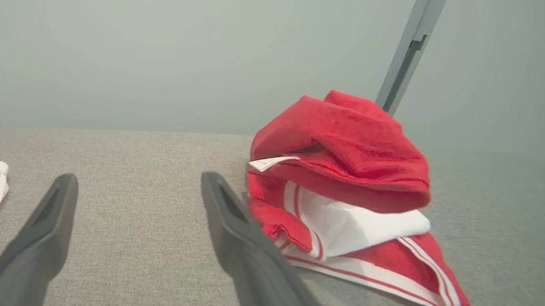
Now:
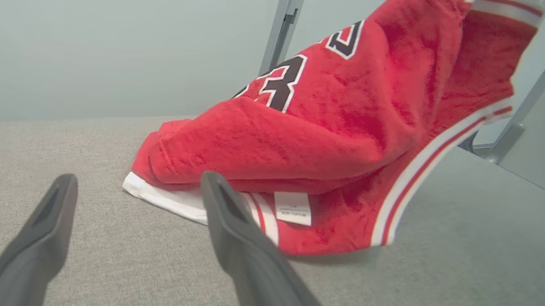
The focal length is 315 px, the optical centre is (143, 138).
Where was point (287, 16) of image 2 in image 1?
[413, 43]
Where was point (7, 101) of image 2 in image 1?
[123, 111]
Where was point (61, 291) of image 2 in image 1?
[207, 278]
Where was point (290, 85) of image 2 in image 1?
moved
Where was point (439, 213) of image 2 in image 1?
out of view
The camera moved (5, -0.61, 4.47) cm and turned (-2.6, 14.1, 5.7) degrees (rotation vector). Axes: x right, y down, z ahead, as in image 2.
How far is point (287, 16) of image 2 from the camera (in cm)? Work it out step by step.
In image 1: (413, 43)
Lens distortion: too large to triangulate
Depth by eye ≈ 75.1 cm
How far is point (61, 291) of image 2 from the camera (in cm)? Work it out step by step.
In image 1: (207, 278)
Lens distortion: small
With the camera's turn undone = (207, 278) rotated by (2.6, -14.1, -5.7) degrees = (141, 255)
Shift in x = 141 − 61 = 80 px
Pixels from centre = 141 − 143 = -2 px
Depth = (focal length × move right − pixels from centre × move ahead) ÷ shift = (315 × 5 − (-2) × 4.47) ÷ 80 = (1575 − (-8.94)) ÷ 80 = 1583.94 ÷ 80 = 19.8 cm
